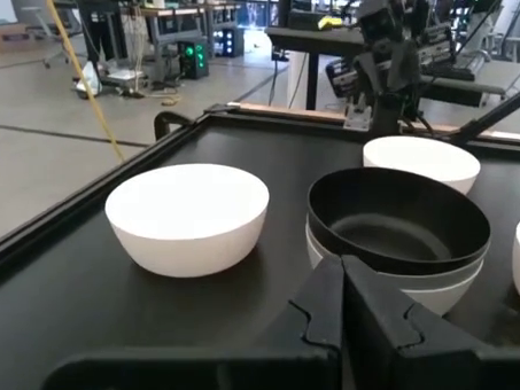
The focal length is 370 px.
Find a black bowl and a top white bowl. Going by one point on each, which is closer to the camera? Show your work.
Black bowl: pixel (392, 218), depth ≈ 39.9 cm
Top white bowl: pixel (423, 156), depth ≈ 56.2 cm
Compare the depths: 39.9 < 56.2
Closer: black bowl
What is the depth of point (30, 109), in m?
3.43
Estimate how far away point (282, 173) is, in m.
0.58
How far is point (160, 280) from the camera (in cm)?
36.0
